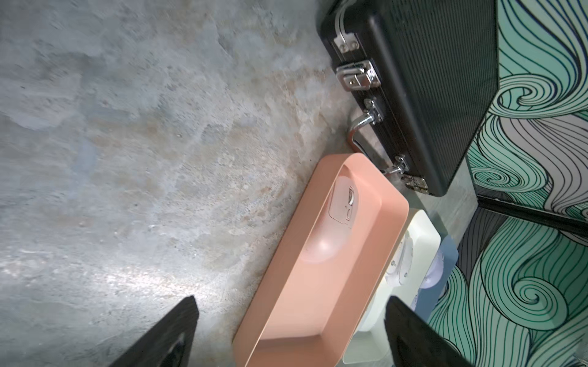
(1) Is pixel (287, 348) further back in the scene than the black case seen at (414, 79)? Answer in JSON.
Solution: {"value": true}
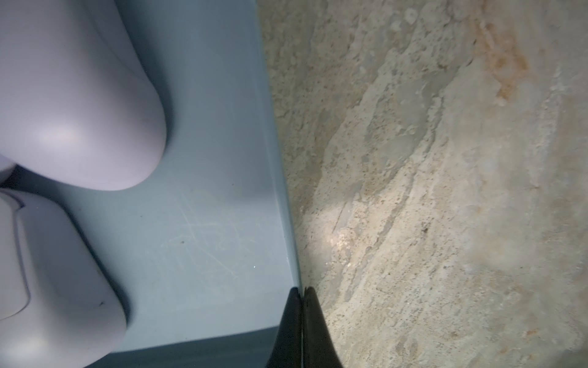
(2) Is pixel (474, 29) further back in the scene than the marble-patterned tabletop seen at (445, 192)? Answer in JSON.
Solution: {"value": false}
